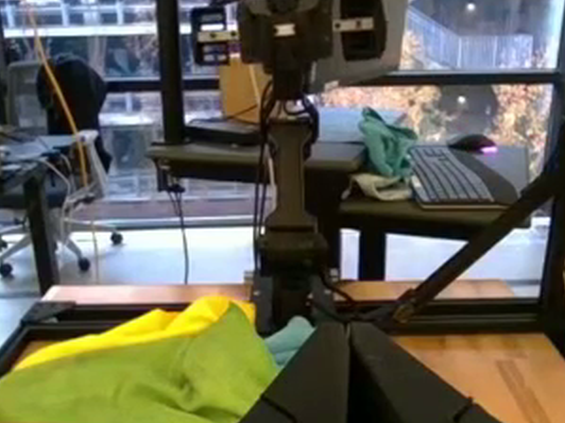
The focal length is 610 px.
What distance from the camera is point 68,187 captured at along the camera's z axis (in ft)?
8.210

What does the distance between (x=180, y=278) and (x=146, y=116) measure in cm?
101.2

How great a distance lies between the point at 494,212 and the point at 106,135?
2778 mm

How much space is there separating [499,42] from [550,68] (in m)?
0.327

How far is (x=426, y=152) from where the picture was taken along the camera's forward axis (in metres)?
1.399

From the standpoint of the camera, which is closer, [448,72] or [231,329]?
[231,329]

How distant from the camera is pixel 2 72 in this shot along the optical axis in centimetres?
335.7

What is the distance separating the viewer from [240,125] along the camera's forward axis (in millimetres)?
1337

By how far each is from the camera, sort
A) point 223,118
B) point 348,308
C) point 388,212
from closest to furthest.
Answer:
point 348,308
point 388,212
point 223,118

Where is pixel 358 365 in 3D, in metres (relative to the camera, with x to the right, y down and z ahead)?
(0.011, 0.022, 0.085)

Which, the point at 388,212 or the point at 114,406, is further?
the point at 388,212

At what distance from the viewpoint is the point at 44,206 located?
7.753 feet

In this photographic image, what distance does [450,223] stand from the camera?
43.06 inches

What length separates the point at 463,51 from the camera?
333.6 centimetres

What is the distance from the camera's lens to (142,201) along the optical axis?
3.578 metres

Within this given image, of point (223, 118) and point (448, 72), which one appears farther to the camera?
point (448, 72)

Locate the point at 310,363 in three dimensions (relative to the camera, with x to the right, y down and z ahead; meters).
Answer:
(0.004, 0.021, 0.084)

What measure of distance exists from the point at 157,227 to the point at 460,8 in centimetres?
207.2

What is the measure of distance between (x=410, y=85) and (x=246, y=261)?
1312mm

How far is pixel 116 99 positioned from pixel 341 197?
2550mm

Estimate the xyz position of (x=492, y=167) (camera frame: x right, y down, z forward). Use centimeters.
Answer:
(44.9, -9.4, 130.8)

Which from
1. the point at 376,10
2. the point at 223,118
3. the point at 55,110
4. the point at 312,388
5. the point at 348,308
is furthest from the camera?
the point at 55,110

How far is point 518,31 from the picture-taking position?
130.28 inches
